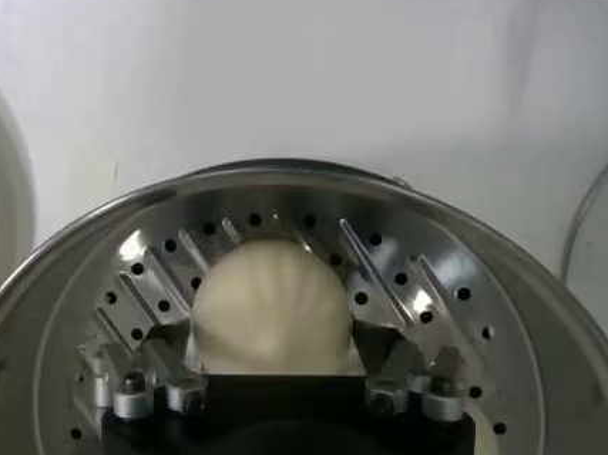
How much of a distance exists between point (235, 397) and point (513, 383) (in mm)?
174

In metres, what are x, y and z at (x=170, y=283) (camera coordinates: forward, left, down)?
(0.252, 0.074, 0.031)

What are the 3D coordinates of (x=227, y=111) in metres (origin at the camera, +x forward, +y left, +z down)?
(0.378, 0.063, -0.094)

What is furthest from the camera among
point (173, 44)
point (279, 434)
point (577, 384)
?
point (173, 44)

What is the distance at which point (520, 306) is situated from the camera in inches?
9.79

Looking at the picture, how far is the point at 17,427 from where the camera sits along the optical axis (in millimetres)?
236

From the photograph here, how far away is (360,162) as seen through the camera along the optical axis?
38.7 cm

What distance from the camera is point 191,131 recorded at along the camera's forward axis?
0.379 m

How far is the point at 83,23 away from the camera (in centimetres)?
36.3

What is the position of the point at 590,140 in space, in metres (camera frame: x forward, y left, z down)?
(0.395, -0.222, -0.069)

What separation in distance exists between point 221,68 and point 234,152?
6.8cm

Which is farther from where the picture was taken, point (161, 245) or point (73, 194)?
point (73, 194)

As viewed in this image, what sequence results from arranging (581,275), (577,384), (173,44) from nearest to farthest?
(577,384), (173,44), (581,275)

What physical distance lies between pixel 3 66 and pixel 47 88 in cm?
4.2

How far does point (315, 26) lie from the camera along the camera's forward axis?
0.373 metres

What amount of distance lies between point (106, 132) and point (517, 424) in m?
0.351

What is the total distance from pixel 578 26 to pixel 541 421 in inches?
11.61

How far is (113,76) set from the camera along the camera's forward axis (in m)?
0.370

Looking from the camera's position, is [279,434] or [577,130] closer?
[279,434]

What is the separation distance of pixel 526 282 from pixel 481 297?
0.073 m

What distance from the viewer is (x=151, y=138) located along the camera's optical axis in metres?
0.379

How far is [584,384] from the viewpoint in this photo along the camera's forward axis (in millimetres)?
221

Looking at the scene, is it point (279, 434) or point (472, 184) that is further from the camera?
point (472, 184)
